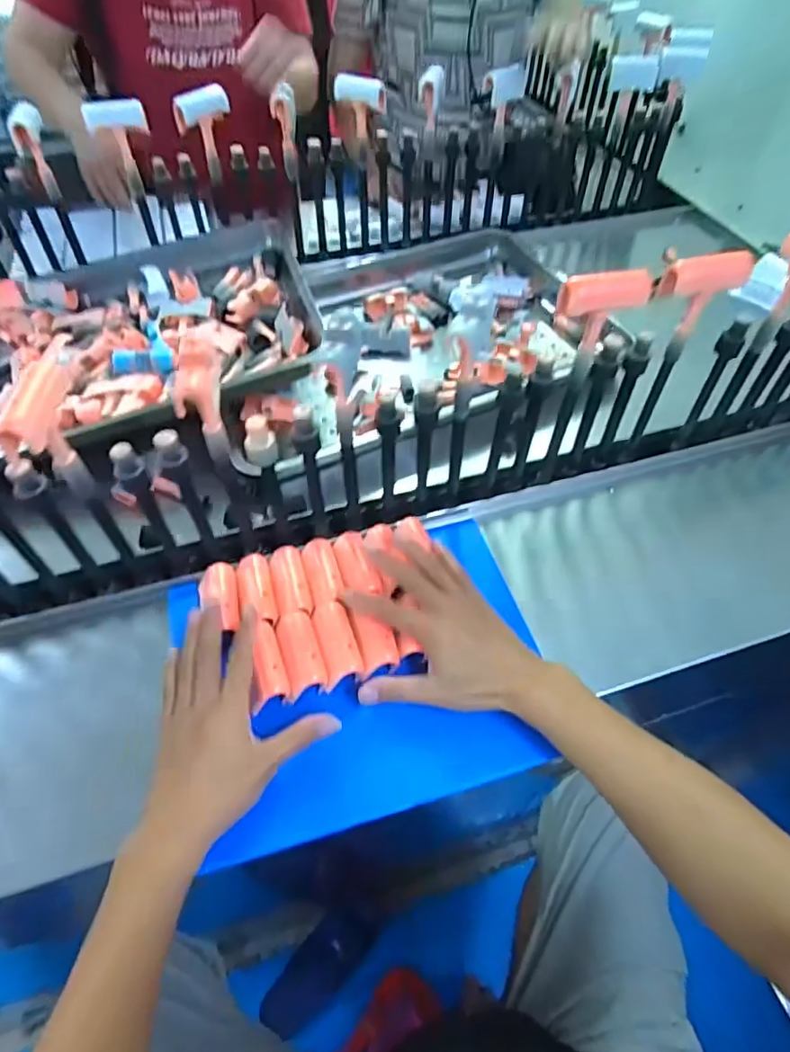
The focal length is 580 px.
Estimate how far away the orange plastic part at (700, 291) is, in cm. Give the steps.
Edges: (675, 335), (755, 257)
Real size ≈ 10.4 cm
Apparent size = √((755 − 675)² + (335 − 257)²) = 112 px
Distance = focal length × real size ÷ apparent size = 580 × 10.4 ÷ 112 = 53.9 cm
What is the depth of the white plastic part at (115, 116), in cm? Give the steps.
Edges: (82, 114), (146, 117)
Real size ≈ 8.7 cm
Apparent size = √((146 − 82)² + (117 − 114)²) = 64 px
Distance = focal length × real size ÷ apparent size = 580 × 8.7 ÷ 64 = 78.8 cm
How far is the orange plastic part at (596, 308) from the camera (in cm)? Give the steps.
Edges: (580, 347), (652, 279)
Real size ≈ 8.9 cm
Apparent size = √((652 − 580)² + (347 − 279)²) = 99 px
Distance = focal length × real size ÷ apparent size = 580 × 8.9 ÷ 99 = 52.1 cm
